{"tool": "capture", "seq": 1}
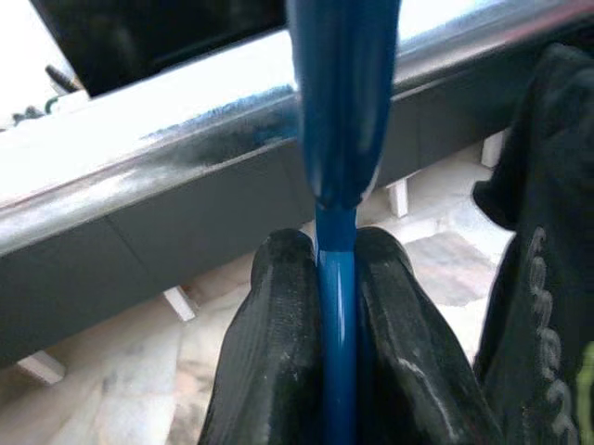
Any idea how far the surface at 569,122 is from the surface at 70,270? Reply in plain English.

910 millimetres

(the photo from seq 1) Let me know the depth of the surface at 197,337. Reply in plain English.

1063 millimetres or so.

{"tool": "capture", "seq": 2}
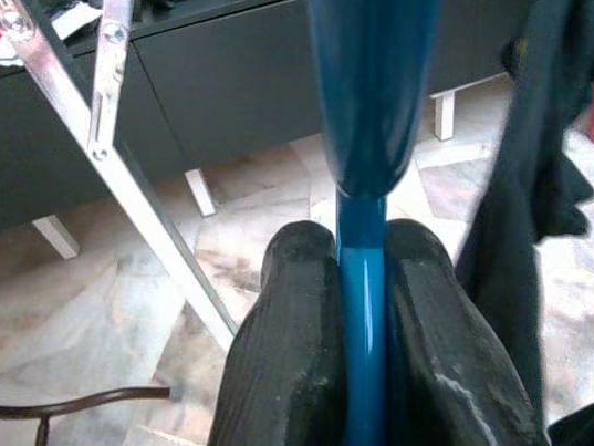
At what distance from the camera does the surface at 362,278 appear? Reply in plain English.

It's roughly 76 millimetres from the lens.

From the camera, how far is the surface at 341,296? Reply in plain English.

I'd say 77 millimetres.

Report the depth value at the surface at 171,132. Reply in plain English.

About 1017 millimetres from the camera.

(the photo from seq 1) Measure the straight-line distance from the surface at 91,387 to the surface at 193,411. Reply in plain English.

They're about 331 millimetres apart.

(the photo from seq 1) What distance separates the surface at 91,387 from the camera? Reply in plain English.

1019 millimetres, roughly.

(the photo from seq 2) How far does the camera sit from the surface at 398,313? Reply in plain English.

The surface at 398,313 sits about 68 millimetres away.

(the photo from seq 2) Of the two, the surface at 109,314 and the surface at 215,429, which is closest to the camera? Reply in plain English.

The closer one is the surface at 215,429.

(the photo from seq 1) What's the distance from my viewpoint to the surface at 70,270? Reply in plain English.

Roughly 818 millimetres.

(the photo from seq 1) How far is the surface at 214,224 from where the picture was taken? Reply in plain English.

That's 883 millimetres.

